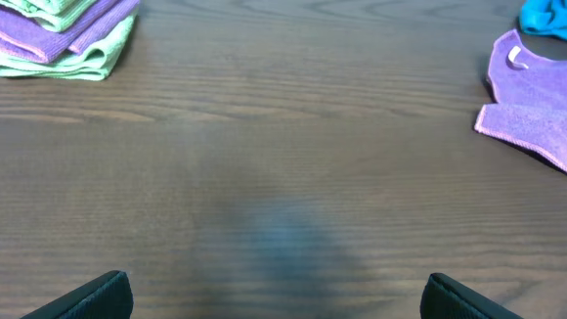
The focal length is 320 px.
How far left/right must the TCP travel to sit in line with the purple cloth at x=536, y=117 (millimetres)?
right: 292

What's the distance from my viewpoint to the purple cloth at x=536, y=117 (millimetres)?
350

